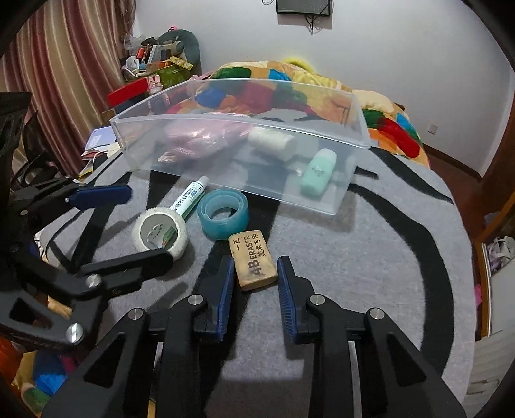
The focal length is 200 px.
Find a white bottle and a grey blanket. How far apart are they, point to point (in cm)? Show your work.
White bottle: at (272, 143), depth: about 13.0 cm
Grey blanket: at (369, 257), depth: about 12.8 cm
Difference in the image plane: about 11.0 cm
Depth difference = 13.0 - 12.8 = 0.2 cm
Straight-line distance = sqrt(difference in the image plane^2 + depth difference^2) = sqrt(11.0^2 + 0.2^2) = 11.0 cm
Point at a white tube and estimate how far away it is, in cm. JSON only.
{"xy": [190, 196], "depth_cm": 16.3}
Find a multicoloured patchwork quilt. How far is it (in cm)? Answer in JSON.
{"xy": [386, 125], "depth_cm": 46.5}
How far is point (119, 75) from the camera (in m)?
1.18
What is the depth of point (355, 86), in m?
1.19
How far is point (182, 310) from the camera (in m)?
0.07
